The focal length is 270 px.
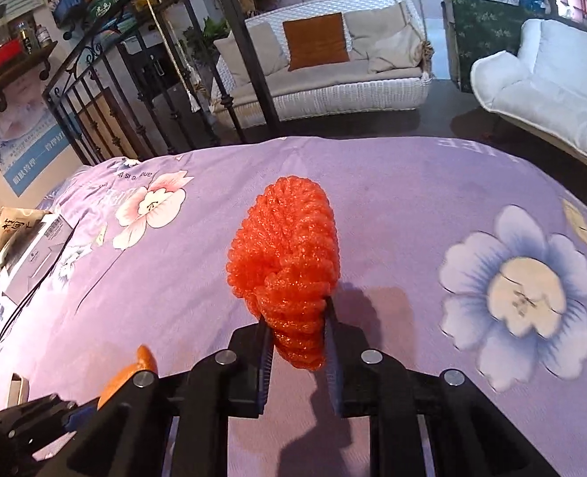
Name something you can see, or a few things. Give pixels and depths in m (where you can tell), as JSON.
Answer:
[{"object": "red foam fruit net", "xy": [288, 263]}, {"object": "white padded chair", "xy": [558, 86]}, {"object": "black iron railing", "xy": [125, 99], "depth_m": 0.810}, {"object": "white wicker sofa", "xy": [337, 69], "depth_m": 1.153}]

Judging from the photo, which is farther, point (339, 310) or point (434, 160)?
point (434, 160)

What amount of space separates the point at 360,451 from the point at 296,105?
1258 millimetres

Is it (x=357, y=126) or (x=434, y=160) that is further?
(x=357, y=126)

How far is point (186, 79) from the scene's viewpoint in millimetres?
669

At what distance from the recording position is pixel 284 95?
112.8 cm

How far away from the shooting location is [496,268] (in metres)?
0.16

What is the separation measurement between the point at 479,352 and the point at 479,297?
3.9 cm

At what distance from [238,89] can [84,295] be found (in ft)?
4.69

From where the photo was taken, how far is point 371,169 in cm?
25.5

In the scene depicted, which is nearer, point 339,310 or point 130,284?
point 339,310

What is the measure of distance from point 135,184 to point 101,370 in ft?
1.15

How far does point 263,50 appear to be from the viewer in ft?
4.49

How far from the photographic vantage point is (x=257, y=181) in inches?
12.01

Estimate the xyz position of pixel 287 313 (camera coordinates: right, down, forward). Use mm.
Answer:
(-2, 28, 101)

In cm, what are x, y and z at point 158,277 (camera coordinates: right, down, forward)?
(-14.4, 4.2, 26.4)

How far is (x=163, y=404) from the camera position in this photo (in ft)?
0.21

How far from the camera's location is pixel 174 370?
0.616ft
